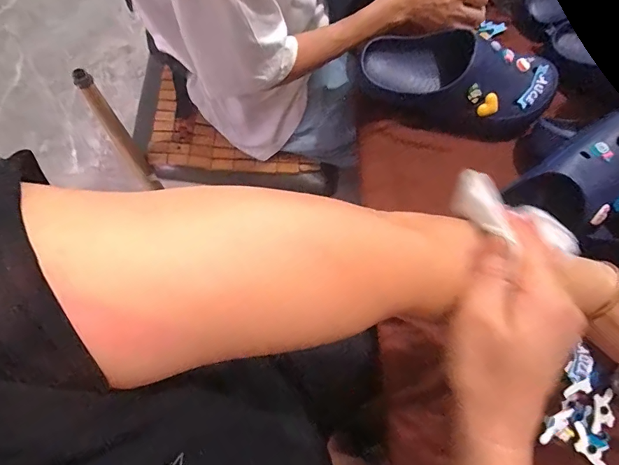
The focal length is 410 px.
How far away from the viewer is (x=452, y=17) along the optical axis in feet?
1.955

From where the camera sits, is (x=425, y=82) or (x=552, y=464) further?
(x=425, y=82)

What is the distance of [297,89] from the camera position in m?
0.719

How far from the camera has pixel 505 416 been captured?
0.699 feet

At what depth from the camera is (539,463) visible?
1.747ft

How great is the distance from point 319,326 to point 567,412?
1.613 ft

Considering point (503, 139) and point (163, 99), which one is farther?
point (163, 99)

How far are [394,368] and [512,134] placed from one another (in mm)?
388

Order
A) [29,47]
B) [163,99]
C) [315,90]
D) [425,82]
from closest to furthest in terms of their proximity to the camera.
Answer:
[425,82] → [315,90] → [163,99] → [29,47]

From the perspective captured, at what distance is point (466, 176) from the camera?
0.900 ft

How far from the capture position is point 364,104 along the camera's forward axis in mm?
749

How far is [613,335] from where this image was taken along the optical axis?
367 mm

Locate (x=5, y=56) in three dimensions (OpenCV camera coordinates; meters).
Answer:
(-1.065, -0.616, 1.438)

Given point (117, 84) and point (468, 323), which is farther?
point (117, 84)

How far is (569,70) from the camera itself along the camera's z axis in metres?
0.656

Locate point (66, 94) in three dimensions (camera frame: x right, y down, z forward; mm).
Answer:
(-786, -444, 1325)

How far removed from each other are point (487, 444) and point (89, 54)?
5.475 feet

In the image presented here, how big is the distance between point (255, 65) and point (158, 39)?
0.845 ft

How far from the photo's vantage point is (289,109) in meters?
0.737

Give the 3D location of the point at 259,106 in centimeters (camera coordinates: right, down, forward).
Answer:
(-8.9, -22.2, 72.6)

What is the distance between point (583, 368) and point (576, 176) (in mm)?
257

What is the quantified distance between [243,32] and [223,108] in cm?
24.2

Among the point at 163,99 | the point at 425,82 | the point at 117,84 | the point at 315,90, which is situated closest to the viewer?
the point at 425,82
